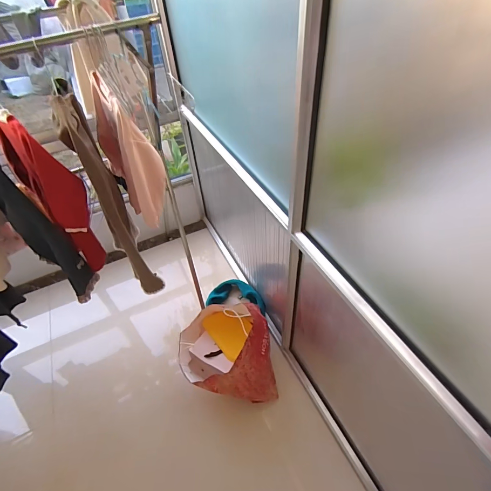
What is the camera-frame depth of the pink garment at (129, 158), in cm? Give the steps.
Opposite edges: (91, 74), (163, 211)
True size across the line of sight ≈ 49.3 cm
Apparent size = sqrt((163 - 91)^2 + (211 - 74)^2) = 155 px
Focal length ≈ 310 px
Distance from the camera = focal length * true size / apparent size = 310 * 49.3 / 155 = 98.6 cm
